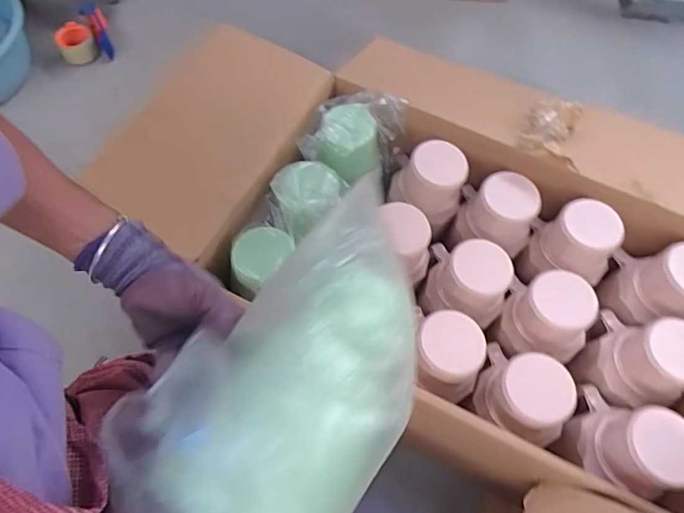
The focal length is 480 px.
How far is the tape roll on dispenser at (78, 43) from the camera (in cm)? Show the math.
Endpoints: (75, 21), (75, 65)
Actual size ≈ 11.1 cm
Size in pixels = 65 − 21 = 44 px
Depth = focal length × actual size ÷ size in pixels = 480 × 11.1 ÷ 44 = 121.1 cm
